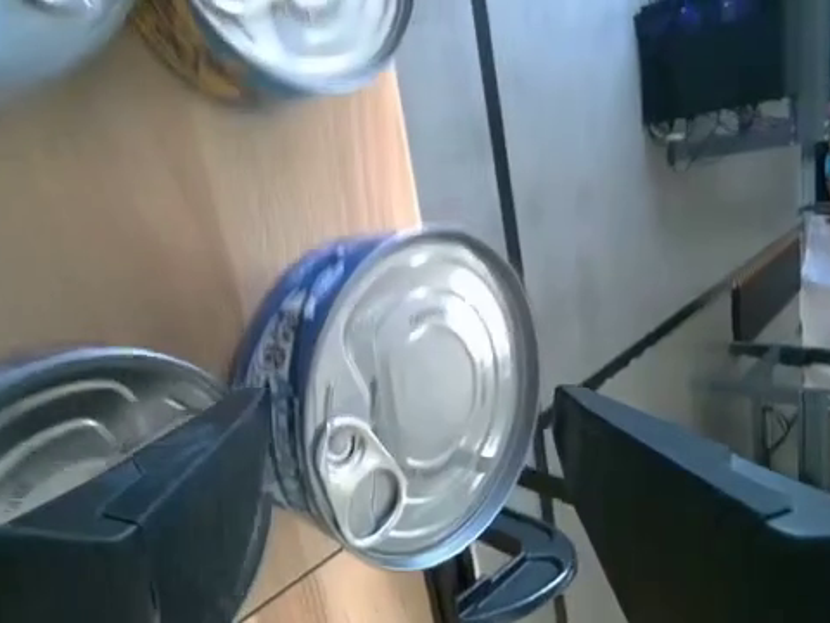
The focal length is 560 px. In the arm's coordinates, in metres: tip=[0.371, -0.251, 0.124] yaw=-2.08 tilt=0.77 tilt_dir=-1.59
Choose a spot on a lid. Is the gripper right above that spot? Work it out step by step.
Lid: at (49, 417)
Going straight down, the gripper lands at: (336, 391)
Offset right in the image ≈ -0.048 m
Offset up in the image ≈ -0.010 m
Image right, in the arm's axes = (cos(yaw), sin(yaw)) = (cos(-2.08), sin(-2.08)) = (-0.487, -0.873)
Image up, in the arm's axes = (-sin(yaw), cos(yaw)) = (0.873, -0.487)
Move = offset right * image right + offset up * image up = -0.048 * (-0.487, -0.873) + (-0.010) * (0.873, -0.487) = (0.015, 0.047) m
Target = tip + move = (0.371, -0.251) + (0.015, 0.047) = (0.386, -0.204) m
Distance to move = sqrt(0.015^2 + 0.047^2) = 0.049 m
Lined up (within 0.02 m)? 0.049 >= 0.02, so no
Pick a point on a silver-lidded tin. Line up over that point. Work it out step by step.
Silver-lidded tin: at (391, 352)
Going straight down, the gripper lands at: (336, 391)
Offset right in the image ≈ 0.016 m
Offset up in the image ≈ 0.008 m
Image right, in the arm's axes = (cos(yaw), sin(yaw)) = (cos(-2.08), sin(-2.08)) = (-0.487, -0.873)
Image up, in the arm's axes = (-sin(yaw), cos(yaw)) = (0.873, -0.487)
Move = offset right * image right + offset up * image up = 0.016 * (-0.487, -0.873) + 0.008 * (0.873, -0.487) = (-0.001, -0.018) m
Target = tip + move = (0.371, -0.251) + (-0.001, -0.018) = (0.370, -0.269) m
Distance to move = sqrt((-0.001)^2 + (-0.018)^2) = 0.018 m
Lined up to begin with (within 0.02 m)? 0.018 < 0.02, so yes
